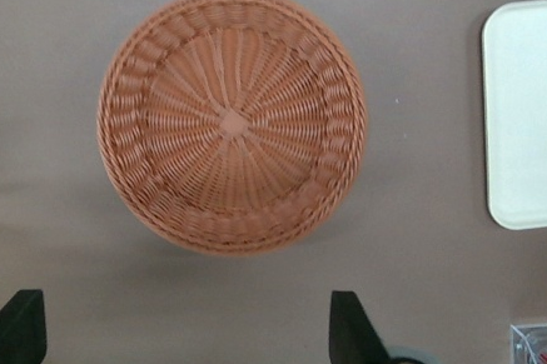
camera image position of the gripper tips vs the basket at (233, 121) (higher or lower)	lower
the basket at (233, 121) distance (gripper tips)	0.413 m
